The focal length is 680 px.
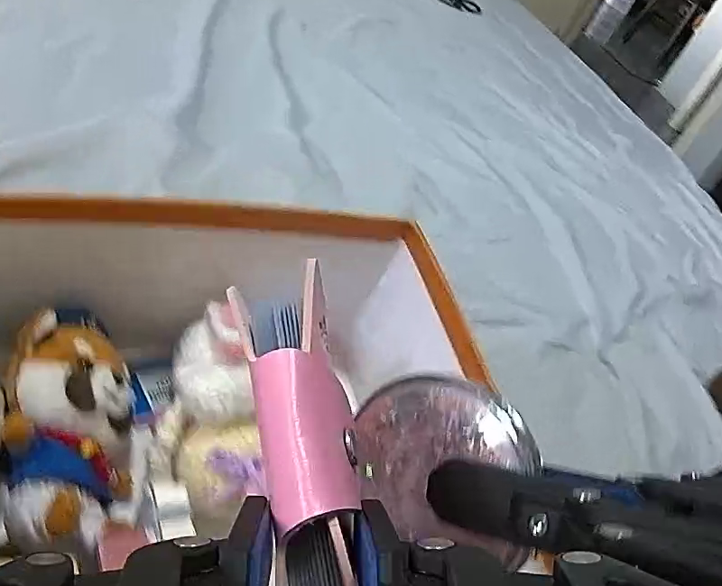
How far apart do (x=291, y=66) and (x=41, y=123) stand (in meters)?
0.309

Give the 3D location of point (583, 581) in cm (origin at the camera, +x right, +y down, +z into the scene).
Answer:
(3.1, 3.9, 8.4)

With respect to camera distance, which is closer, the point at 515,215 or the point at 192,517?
the point at 192,517

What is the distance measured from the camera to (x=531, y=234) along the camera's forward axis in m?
0.661

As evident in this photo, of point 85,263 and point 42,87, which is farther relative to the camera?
point 42,87

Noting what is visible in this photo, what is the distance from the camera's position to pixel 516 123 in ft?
2.793

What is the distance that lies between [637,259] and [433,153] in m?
0.268

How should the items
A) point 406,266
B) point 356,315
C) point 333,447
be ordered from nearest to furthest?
point 333,447 → point 406,266 → point 356,315

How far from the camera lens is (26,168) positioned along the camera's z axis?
438 millimetres

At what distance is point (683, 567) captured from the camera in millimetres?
105

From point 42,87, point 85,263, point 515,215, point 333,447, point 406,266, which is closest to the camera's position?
point 333,447

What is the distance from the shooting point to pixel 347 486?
0.135 meters

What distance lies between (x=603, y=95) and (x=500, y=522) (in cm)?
116.7

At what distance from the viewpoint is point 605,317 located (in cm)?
61.7

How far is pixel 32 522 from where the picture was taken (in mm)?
242

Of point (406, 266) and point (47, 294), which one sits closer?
point (47, 294)

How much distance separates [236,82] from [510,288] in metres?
0.326

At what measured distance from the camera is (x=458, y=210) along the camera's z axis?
633 mm

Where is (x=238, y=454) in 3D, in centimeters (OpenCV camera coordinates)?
(-5.2, 6.9, 27.9)

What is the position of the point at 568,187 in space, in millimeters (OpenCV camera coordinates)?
(249, -130, 782)

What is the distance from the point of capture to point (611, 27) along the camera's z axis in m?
4.269

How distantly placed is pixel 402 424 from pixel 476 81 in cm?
79.8

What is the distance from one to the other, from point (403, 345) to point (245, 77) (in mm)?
394
